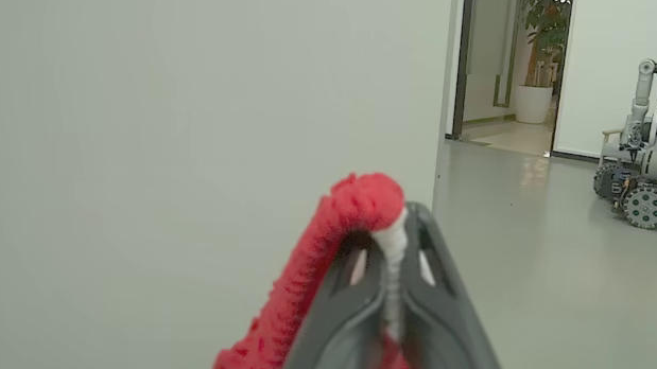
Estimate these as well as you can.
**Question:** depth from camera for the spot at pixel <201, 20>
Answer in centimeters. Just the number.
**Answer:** 61.7

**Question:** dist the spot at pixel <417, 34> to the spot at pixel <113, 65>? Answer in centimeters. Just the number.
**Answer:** 55.8

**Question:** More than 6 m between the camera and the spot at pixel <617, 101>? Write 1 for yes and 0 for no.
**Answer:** 0

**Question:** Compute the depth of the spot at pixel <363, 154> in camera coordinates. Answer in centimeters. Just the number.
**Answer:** 88.8

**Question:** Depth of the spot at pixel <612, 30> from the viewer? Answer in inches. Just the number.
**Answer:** 132.0

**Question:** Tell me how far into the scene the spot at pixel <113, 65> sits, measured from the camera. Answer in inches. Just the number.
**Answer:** 21.8

